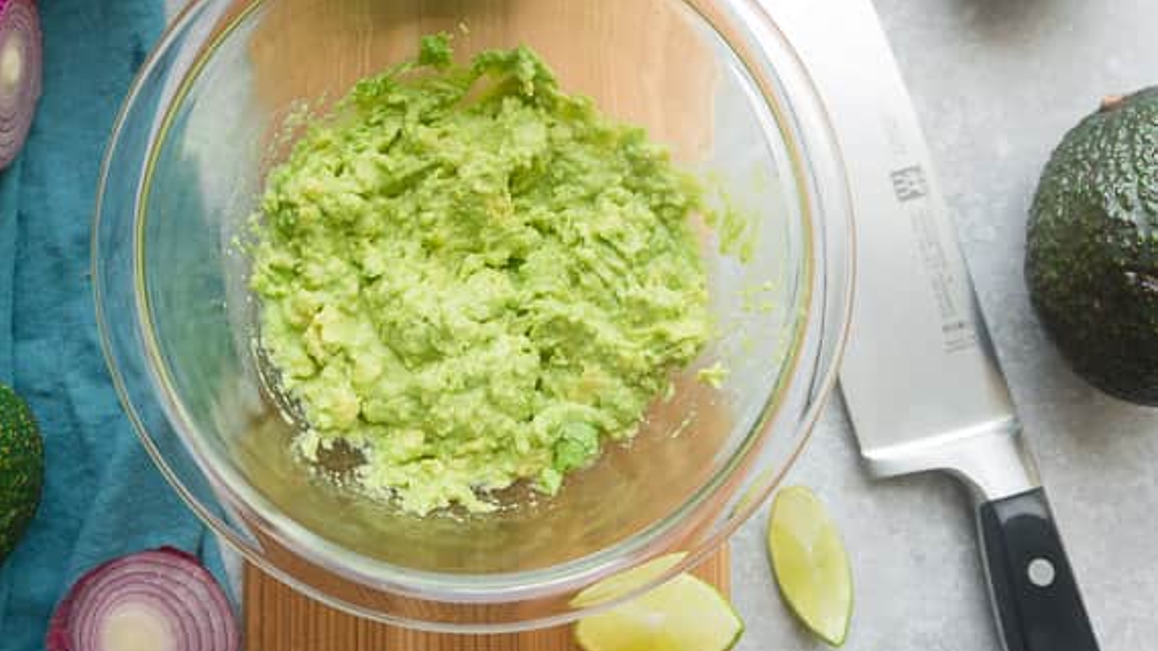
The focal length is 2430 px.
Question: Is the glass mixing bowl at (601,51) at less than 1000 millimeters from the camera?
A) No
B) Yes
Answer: B

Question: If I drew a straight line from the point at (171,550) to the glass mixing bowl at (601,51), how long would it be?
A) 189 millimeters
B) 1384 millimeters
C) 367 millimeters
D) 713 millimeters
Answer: A

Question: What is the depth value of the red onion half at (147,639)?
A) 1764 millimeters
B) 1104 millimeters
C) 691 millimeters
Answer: C

